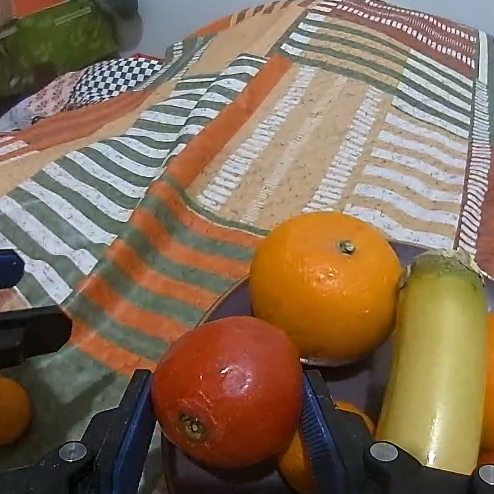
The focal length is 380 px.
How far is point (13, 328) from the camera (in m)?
0.110
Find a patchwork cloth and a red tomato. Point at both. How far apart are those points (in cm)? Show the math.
Patchwork cloth: at (454, 136), depth ≈ 25.4 cm
Red tomato: at (226, 387), depth ≈ 9.4 cm
Gap across the image ≈ 25.0 cm
Depth gap = 25.4 - 9.4 = 16.0 cm
Total distance = sqrt(gap across the image^2 + depth gap^2) = sqrt(25.0^2 + 16.0^2) = 29.7 cm
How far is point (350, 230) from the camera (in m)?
0.143
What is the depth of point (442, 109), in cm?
27.0
